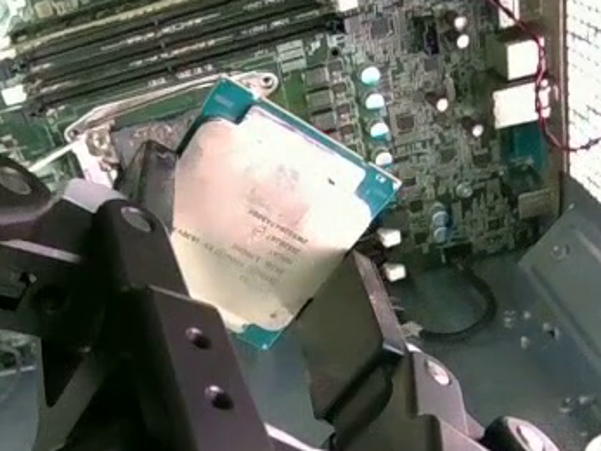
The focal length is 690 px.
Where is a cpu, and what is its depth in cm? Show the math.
Pixel: (276, 226)
Opposite edges: (169, 158), (335, 268)
Size in pixels = sqrt((335 - 169)^2 + (268 - 158)^2) = 199 px
True size ≈ 4.6 cm
Distance = focal length * true size / size in pixels = 690 * 4.6 / 199 = 15.9 cm
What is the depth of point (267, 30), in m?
0.30
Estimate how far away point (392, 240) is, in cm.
33.4
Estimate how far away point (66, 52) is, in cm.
30.4
